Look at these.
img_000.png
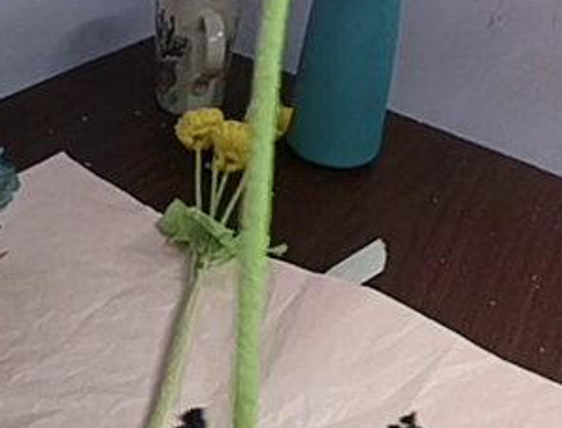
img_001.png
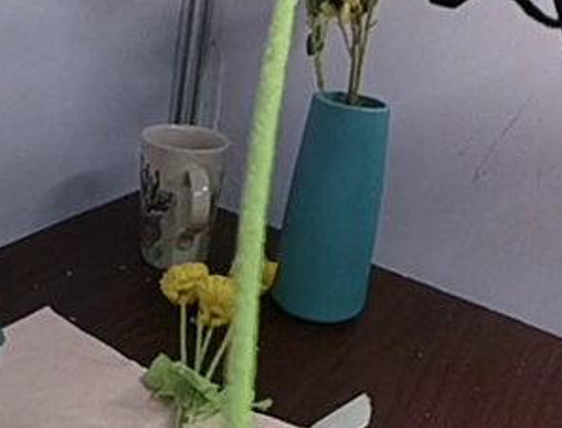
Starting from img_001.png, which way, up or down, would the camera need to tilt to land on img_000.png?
Down
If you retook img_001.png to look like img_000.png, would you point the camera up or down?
Down
